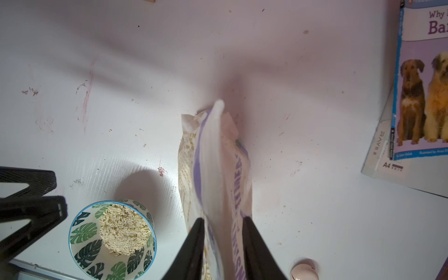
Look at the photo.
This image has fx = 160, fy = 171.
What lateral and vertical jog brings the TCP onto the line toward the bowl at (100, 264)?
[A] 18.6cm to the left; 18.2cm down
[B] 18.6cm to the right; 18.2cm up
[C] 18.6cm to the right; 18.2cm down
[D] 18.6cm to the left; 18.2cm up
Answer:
A
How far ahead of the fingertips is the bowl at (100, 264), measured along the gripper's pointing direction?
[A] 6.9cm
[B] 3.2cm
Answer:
A
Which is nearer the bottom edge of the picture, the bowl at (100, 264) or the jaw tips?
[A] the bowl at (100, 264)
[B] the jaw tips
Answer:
A
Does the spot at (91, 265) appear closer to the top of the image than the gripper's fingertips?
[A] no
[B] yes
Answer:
A
